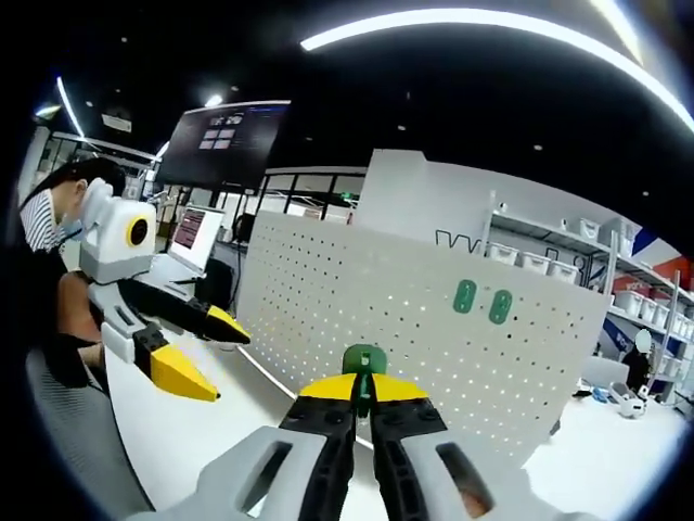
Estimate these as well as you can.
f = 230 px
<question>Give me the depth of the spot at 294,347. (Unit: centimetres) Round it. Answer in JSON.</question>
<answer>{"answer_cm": 43}</answer>
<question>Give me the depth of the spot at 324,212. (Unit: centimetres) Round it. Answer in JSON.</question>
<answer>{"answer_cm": 421}</answer>
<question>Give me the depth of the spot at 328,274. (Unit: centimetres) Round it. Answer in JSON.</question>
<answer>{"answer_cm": 40}</answer>
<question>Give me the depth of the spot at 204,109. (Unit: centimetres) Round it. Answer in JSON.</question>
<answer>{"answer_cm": 63}</answer>
